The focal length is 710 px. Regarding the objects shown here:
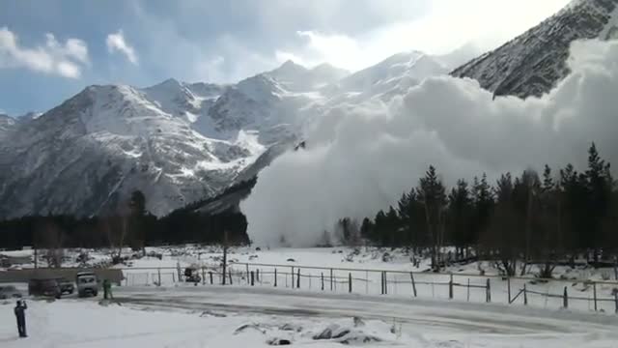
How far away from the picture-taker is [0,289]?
200 feet

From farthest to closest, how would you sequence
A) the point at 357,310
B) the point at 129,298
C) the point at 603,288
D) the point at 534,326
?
the point at 129,298 → the point at 603,288 → the point at 357,310 → the point at 534,326

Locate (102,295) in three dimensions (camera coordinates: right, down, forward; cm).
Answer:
(-1719, 1010, 5916)

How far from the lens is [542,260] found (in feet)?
234

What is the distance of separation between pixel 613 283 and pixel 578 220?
129ft

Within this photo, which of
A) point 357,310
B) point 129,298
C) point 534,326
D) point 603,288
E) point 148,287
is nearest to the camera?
point 534,326

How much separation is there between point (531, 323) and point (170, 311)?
20429mm

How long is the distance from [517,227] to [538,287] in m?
20.2

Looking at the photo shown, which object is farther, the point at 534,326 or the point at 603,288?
the point at 603,288

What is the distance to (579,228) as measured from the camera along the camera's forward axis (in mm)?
75438

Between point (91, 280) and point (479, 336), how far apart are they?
40.6 meters

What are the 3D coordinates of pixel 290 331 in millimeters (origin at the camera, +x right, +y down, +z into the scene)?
(-745, 6212, 28094)

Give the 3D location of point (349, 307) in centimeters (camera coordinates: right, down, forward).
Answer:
(225, 751, 3988)

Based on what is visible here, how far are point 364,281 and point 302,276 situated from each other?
8.52 metres

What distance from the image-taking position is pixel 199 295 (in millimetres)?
53062

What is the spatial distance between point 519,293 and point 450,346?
20781 millimetres

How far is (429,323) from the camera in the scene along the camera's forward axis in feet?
104

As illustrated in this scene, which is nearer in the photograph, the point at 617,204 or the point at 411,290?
the point at 411,290

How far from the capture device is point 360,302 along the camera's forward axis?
141 feet

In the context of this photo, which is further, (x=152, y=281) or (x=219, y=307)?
(x=152, y=281)

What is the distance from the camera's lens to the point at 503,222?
68.1m

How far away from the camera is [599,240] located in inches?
2778

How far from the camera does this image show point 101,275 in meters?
72.7
